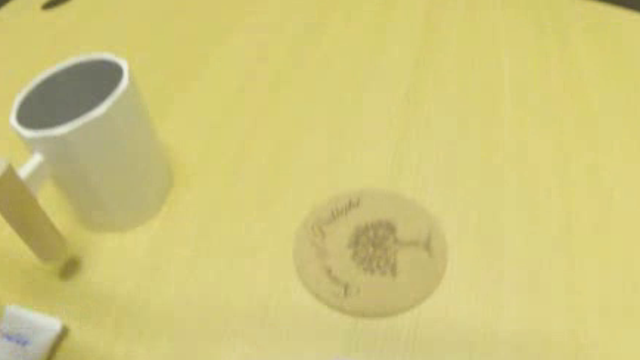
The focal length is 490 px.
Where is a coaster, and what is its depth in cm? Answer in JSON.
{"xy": [372, 245], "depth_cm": 30.8}
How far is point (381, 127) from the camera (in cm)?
38.1
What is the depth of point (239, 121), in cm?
39.5
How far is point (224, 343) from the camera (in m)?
0.27
